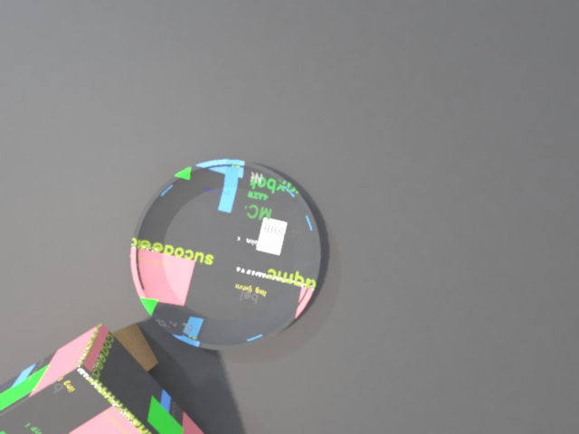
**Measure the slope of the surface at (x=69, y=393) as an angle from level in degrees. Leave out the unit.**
25

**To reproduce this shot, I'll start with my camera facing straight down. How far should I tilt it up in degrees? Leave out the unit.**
6

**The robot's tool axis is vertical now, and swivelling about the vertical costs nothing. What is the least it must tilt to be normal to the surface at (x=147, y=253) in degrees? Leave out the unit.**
38

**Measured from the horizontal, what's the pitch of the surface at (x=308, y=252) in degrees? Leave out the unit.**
40

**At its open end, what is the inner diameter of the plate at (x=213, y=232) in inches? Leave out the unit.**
5

